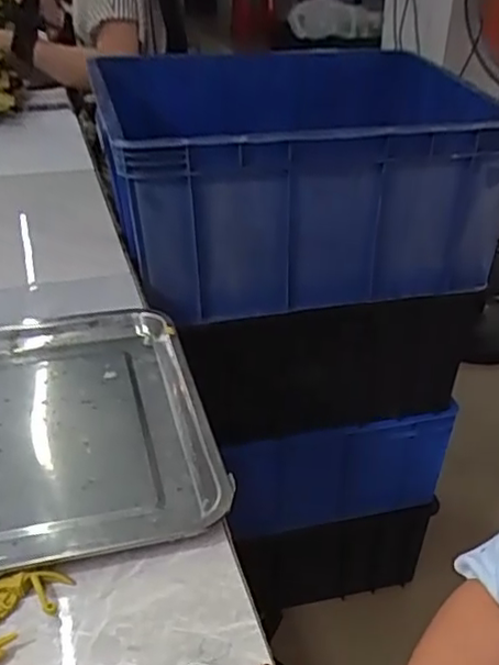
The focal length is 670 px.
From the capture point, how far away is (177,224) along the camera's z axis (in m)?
0.912

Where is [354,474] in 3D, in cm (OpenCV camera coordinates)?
(19.5, 26.4, 121.0)

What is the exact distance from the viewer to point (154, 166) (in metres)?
0.867

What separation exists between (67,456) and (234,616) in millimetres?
228

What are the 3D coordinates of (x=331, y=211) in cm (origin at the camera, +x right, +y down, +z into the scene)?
(11.1, -14.8, 95.0)

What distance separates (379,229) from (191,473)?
0.540m

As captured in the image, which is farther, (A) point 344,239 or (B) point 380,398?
(B) point 380,398

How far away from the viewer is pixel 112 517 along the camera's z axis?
0.517 m

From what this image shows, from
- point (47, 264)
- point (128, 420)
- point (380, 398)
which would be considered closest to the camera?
point (128, 420)

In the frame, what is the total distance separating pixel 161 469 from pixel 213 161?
434 mm

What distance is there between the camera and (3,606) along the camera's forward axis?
0.434 meters

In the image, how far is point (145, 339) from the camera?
762mm

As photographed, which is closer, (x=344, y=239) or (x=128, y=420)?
(x=128, y=420)

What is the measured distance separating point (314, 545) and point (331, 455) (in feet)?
0.792

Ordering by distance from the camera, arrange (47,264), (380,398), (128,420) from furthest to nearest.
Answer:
(380,398) → (47,264) → (128,420)

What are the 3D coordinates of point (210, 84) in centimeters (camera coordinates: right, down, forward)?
(-5.7, -38.2, 125.4)

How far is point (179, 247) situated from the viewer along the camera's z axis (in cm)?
92.5

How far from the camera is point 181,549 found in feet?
1.565

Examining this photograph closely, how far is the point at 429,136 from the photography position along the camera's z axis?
91.5 centimetres

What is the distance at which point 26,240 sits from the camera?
3.192 feet

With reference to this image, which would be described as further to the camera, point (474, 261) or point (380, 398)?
point (380, 398)

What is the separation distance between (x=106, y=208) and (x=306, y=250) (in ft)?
1.133

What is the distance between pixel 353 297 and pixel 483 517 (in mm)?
916
